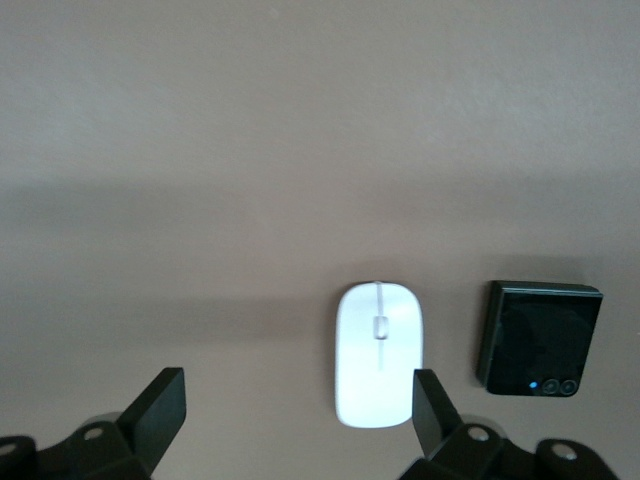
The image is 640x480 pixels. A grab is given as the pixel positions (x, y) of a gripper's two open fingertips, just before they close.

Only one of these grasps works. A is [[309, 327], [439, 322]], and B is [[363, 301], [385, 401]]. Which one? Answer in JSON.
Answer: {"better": "A", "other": "too_narrow"}

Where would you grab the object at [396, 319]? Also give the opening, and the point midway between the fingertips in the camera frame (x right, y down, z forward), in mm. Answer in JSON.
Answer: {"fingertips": [[317, 354], [430, 351]], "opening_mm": 80, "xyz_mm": [36, 76, 272]}

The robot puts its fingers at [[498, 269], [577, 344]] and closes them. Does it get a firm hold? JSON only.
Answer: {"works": false, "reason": "finger_hits_object"}

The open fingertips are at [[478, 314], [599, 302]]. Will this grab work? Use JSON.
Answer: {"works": true}

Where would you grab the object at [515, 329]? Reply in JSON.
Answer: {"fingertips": [[479, 302], [601, 285]]}

